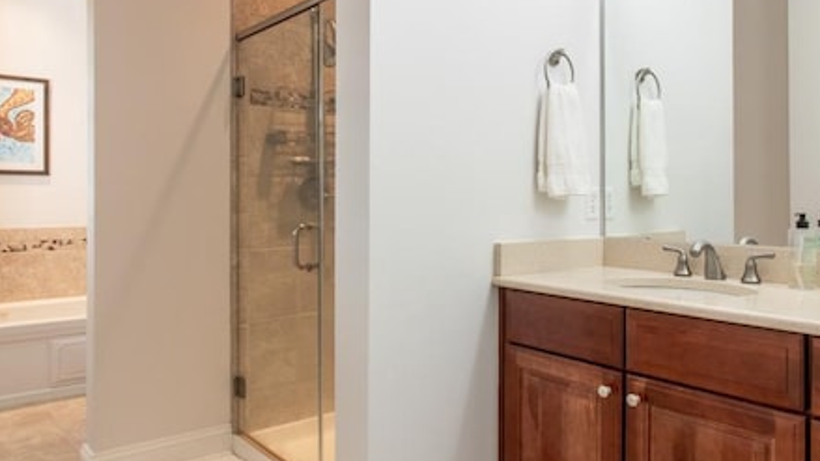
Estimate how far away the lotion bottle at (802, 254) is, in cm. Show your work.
Edges: (801, 212), (806, 288)
Real span ≈ 21.2 cm
Span in the image = √((806 − 801)² + (288 − 212)²) = 76 px
Focal length ≈ 620 px
Depth = focal length × real span / span in the image = 620 × 21.2 / 76 = 172.9 cm
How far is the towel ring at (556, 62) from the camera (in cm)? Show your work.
Edges: (550, 52), (574, 83)
Real span ≈ 12.9 cm
Span in the image = √((574 − 550)² + (83 − 52)²) = 39 px
Depth = focal length × real span / span in the image = 620 × 12.9 / 39 = 205.1 cm
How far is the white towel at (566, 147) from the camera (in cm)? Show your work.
Edges: (563, 82), (563, 198)
Real span ≈ 36.4 cm
Span in the image = 198 − 82 = 116 px
Depth = focal length × real span / span in the image = 620 × 36.4 / 116 = 194.6 cm
